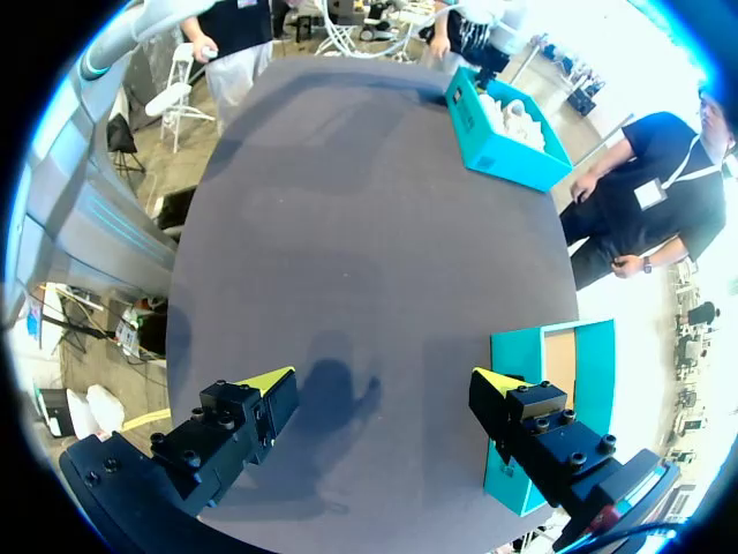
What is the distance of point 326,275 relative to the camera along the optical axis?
0.414 meters

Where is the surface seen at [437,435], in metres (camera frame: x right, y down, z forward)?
(0.097, 0.282, 0.380)

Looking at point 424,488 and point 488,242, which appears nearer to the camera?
point 424,488

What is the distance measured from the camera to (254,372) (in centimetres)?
34.9

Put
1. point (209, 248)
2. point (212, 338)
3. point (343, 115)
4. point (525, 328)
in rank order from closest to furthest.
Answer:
point (212, 338)
point (209, 248)
point (525, 328)
point (343, 115)

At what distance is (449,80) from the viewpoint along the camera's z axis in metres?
0.680

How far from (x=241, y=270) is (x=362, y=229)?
0.787 feet

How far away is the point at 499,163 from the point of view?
1.664 feet

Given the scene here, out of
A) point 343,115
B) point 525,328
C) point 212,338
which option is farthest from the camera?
point 343,115

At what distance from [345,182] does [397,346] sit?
0.337 meters

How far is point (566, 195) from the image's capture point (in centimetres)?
183.9

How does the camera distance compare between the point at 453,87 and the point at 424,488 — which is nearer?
the point at 424,488

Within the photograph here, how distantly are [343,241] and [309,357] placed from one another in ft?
0.696

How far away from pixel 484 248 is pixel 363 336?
12.42 inches

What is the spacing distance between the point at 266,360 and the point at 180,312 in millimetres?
207

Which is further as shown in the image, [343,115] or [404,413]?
[343,115]

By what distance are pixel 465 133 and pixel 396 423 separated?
2.245ft

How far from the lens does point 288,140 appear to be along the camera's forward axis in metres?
0.469

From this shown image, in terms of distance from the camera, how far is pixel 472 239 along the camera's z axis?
1.615 ft

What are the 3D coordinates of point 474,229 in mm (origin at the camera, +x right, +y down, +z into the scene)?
(197, -120, 500)

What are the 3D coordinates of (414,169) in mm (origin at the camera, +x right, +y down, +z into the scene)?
(67, -262, 509)

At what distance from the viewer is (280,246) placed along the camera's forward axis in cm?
41.0

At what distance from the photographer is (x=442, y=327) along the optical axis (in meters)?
0.432
